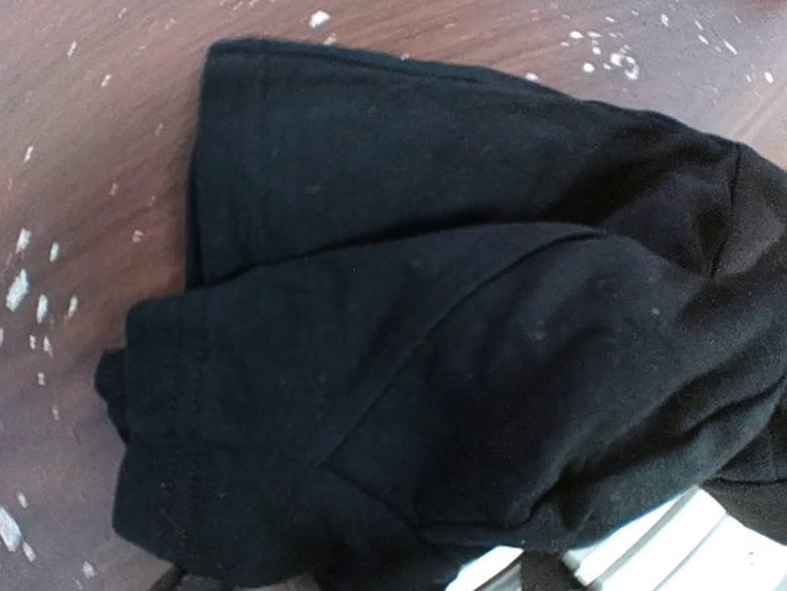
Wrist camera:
**Question:** Would lining up on the cloth near 479,319 mean heading right? Reply YES or NO.
**Answer:** YES

**Question:** How far must the jaws travel forward to reach the level of the cloth near 479,319? Give it in centimetres.
**Answer:** ~1.1 cm

**Question:** In the gripper's frame of reference, is the cloth near 479,319 up or down from the jaws' axis, and how much? Give it in centimetres.
**Answer:** 5.4 cm up

